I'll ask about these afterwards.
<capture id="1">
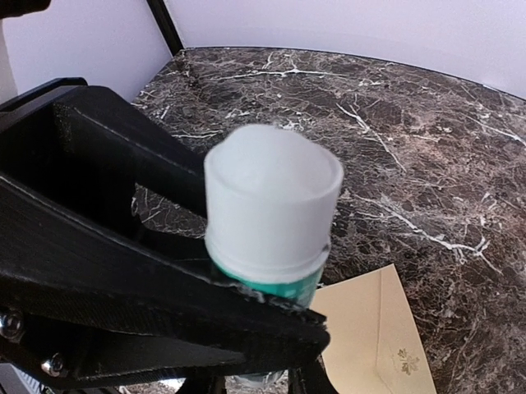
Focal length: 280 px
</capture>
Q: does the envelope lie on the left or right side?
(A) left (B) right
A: B
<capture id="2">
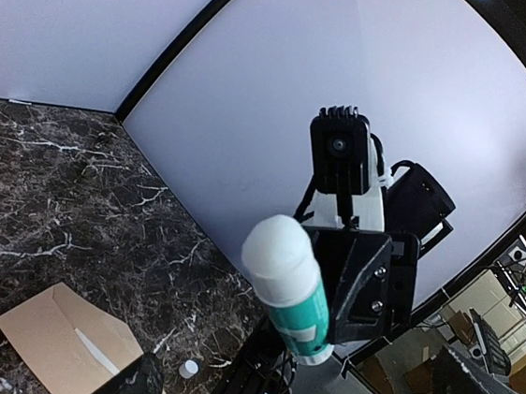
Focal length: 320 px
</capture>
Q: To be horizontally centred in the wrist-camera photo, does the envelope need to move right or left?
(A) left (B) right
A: B
